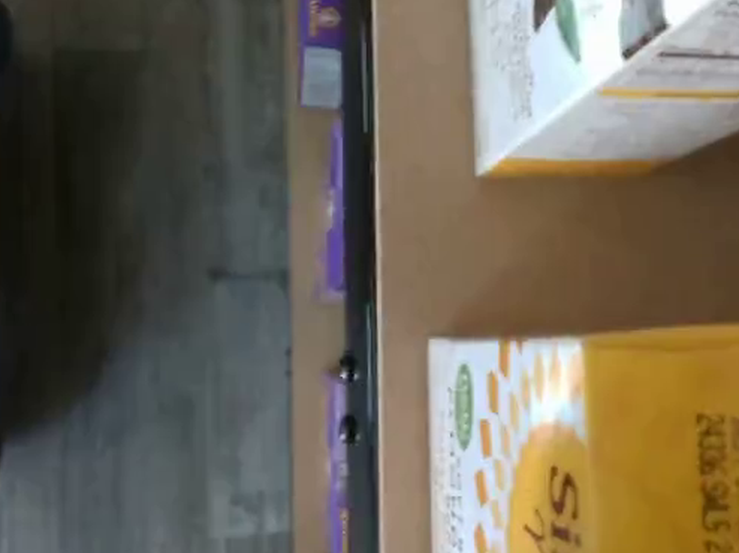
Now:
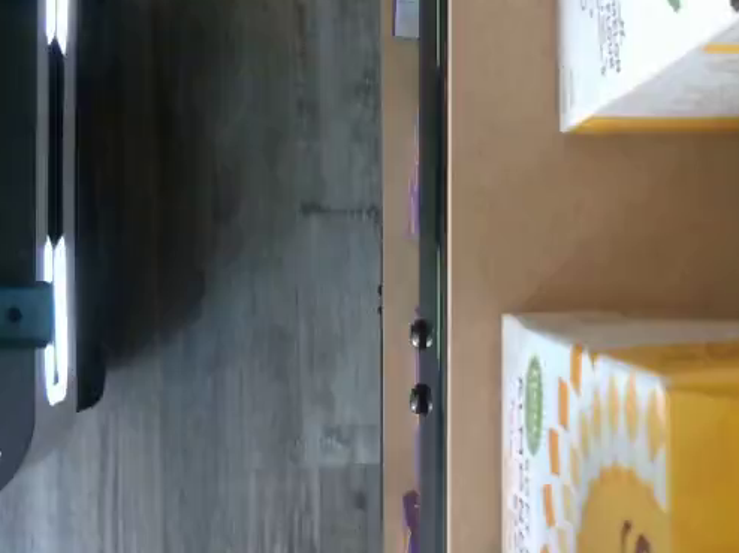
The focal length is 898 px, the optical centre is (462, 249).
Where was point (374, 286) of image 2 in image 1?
[282, 349]
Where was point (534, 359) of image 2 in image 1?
[463, 365]
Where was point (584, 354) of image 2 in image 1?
[511, 342]
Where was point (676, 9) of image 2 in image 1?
[577, 62]
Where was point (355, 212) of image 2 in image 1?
[262, 278]
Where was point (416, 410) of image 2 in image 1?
[345, 440]
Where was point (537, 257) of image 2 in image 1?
[459, 287]
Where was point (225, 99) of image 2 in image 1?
[128, 166]
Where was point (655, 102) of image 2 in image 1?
[560, 143]
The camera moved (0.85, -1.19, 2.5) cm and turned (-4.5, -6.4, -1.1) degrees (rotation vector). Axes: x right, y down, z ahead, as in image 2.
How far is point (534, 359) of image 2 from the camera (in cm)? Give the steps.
In image 1: (463, 365)
Lens distortion: small
With the camera's turn undone = (463, 365) rotated by (4.5, 6.4, 1.1) degrees = (562, 295)
Parallax in y = 295 - 359 = -64 px
Pixels from centre = 295 - 249 = 46 px
Depth = (focal length · move down - pixels from centre · move ahead) / parallax = (898 · (-1.19) - 46 · 2.5) / (-64) = (-1068.62 - 115) / (-64) = -1183.62 / (-64) = 18.5 cm
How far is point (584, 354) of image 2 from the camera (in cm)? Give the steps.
In image 1: (511, 342)
Lens distortion: small
With the camera's turn undone = (511, 342) rotated by (4.5, 6.4, 1.1) degrees = (611, 274)
Parallax in y = 274 - 354 = -80 px
Pixels from centre = 274 - 249 = 25 px
Depth = (focal length · move down - pixels from centre · move ahead) / parallax = (898 · (-1.19) - 25 · 2.5) / (-80) = (-1068.62 - 62.5) / (-80) = -1131.12 / (-80) = 14.1 cm
